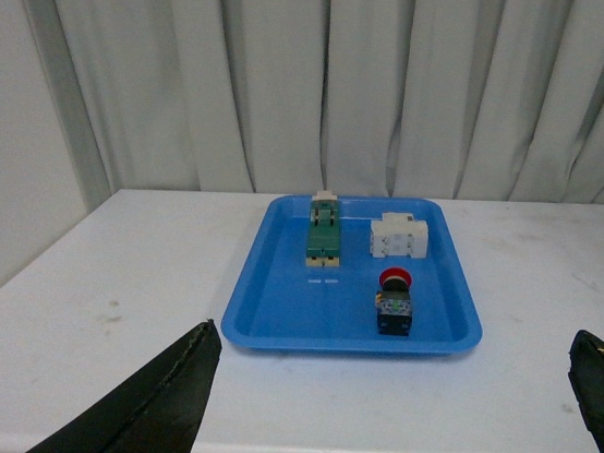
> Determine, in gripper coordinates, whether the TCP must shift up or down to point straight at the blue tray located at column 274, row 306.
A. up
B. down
B
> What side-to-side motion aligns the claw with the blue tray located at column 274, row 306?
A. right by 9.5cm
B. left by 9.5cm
B
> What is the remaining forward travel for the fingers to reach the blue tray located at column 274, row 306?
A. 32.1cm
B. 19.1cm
A
